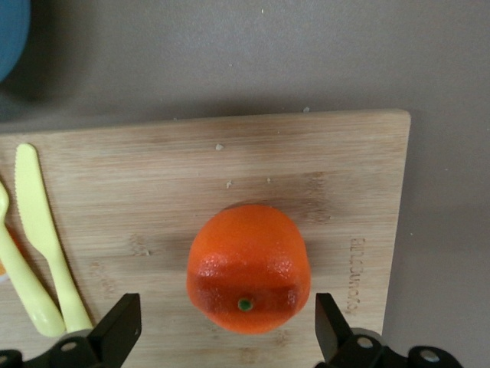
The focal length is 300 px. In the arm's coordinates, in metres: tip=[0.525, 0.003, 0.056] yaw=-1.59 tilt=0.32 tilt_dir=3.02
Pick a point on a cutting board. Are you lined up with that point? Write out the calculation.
Cutting board: pixel (230, 185)
Going straight down, the gripper lands at: (228, 299)
Error right in the picture: about -0.001 m
Error up in the picture: about 0.047 m
Picture right, in the arm's axes = (cos(yaw), sin(yaw)) = (cos(-1.59), sin(-1.59)) = (-0.019, -1.000)
Picture up, in the arm's axes = (-sin(yaw), cos(yaw)) = (1.000, -0.019)
Move = error right * picture right + error up * picture up = -0.001 * (-0.019, -1.000) + 0.047 * (1.000, -0.019) = (0.047, 0.000) m
Goal = tip + move = (0.525, 0.003) + (0.047, 0.000) = (0.572, 0.003) m
Length of the move = sqrt(0.047^2 + 0.000^2) = 0.047 m
Lined up (within 0.02 m)? 0.047 >= 0.02, so no
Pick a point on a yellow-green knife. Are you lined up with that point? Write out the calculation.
Yellow-green knife: pixel (43, 230)
Going straight down, the gripper lands at: (228, 299)
Error right in the picture: about -0.130 m
Error up in the picture: about 0.018 m
Picture right, in the arm's axes = (cos(yaw), sin(yaw)) = (cos(-1.59), sin(-1.59)) = (-0.019, -1.000)
Picture up, in the arm's axes = (-sin(yaw), cos(yaw)) = (1.000, -0.019)
Move = error right * picture right + error up * picture up = -0.130 * (-0.019, -1.000) + 0.018 * (1.000, -0.019) = (0.020, 0.130) m
Goal = tip + move = (0.525, 0.003) + (0.020, 0.130) = (0.545, 0.133) m
Length of the move = sqrt(0.020^2 + 0.130^2) = 0.132 m
Lined up (within 0.02 m)? 0.132 >= 0.02, so no
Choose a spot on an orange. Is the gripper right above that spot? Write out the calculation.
Orange: pixel (249, 268)
Going straight down, the gripper lands at: (228, 299)
Error right in the picture: about 0.013 m
Error up in the picture: about 0.025 m
Picture right, in the arm's axes = (cos(yaw), sin(yaw)) = (cos(-1.59), sin(-1.59)) = (-0.019, -1.000)
Picture up, in the arm's axes = (-sin(yaw), cos(yaw)) = (1.000, -0.019)
Move = error right * picture right + error up * picture up = 0.013 * (-0.019, -1.000) + 0.025 * (1.000, -0.019) = (0.025, -0.013) m
Goal = tip + move = (0.525, 0.003) + (0.025, -0.013) = (0.550, -0.010) m
Length of the move = sqrt(0.025^2 + (-0.013)^2) = 0.028 m
Lined up (within 0.02 m)? 0.028 >= 0.02, so no
